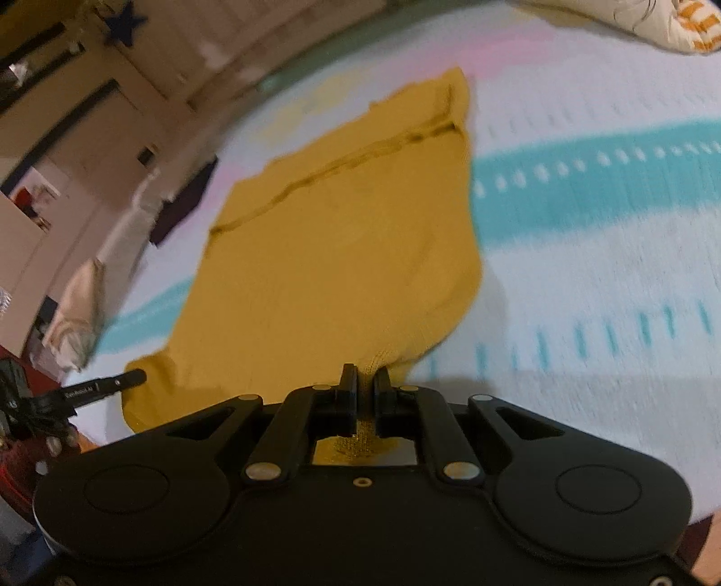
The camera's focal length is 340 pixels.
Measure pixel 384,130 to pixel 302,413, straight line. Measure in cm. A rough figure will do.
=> 35 centimetres
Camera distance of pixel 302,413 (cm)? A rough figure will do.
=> 8 centimetres
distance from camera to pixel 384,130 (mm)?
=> 352 millimetres
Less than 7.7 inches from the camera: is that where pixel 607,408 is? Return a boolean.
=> true
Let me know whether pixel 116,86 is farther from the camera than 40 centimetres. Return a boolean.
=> true
